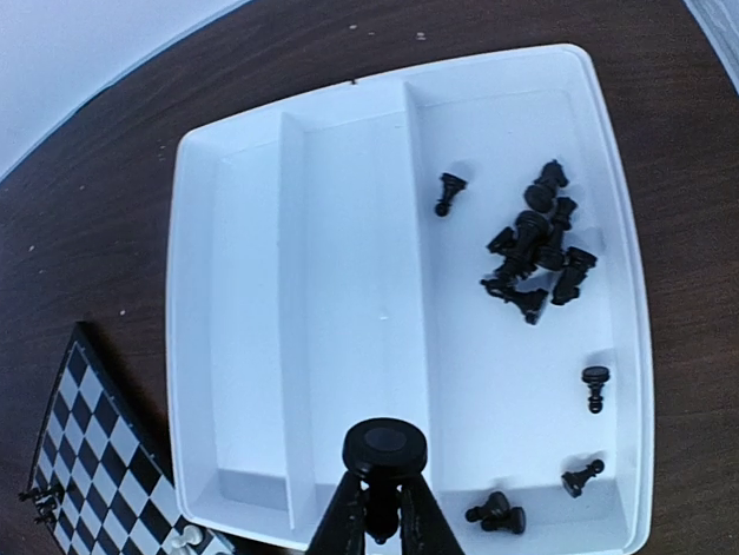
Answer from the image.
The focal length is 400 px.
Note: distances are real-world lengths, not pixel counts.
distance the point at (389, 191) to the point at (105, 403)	29.4cm.
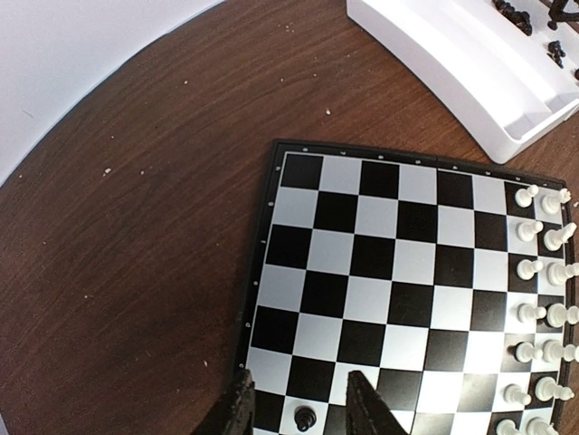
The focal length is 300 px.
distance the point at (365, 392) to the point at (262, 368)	14.8cm.
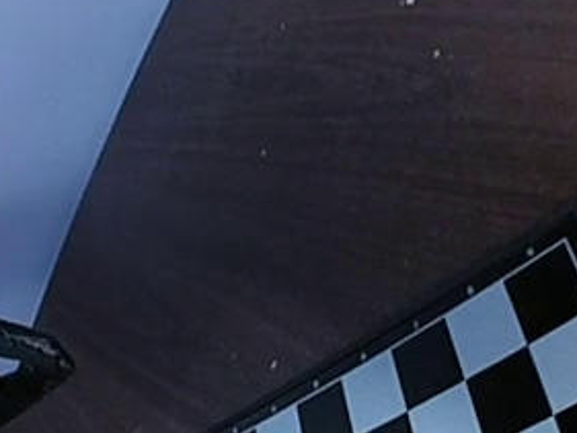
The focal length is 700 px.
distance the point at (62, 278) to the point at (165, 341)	22.0cm.
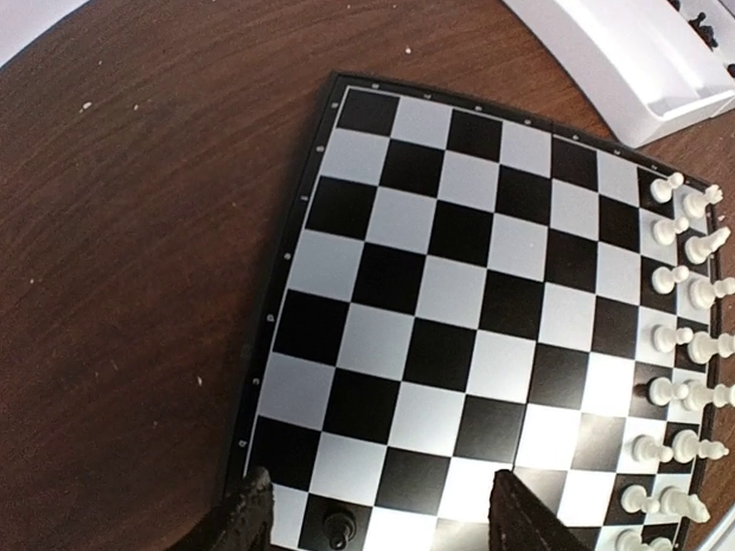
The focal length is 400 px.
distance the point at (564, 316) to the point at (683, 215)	12.5cm.
